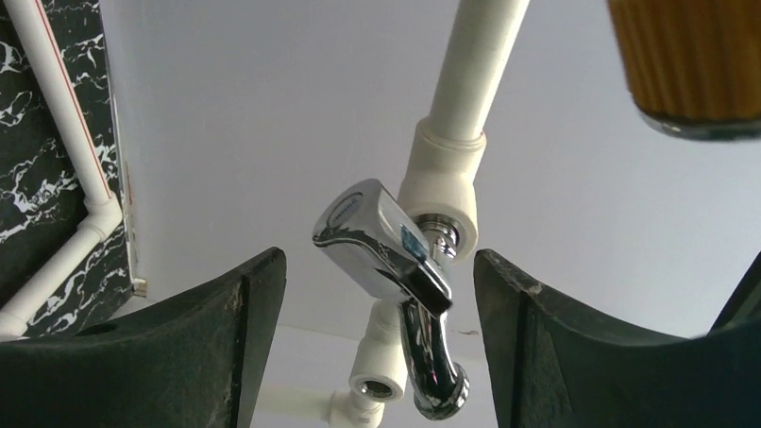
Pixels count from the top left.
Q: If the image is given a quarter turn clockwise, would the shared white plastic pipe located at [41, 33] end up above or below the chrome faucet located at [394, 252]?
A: Above.
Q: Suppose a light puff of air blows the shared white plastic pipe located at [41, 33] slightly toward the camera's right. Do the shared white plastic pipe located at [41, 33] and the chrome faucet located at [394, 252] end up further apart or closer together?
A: Closer together.
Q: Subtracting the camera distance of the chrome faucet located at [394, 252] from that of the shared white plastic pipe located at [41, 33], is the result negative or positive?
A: Positive.
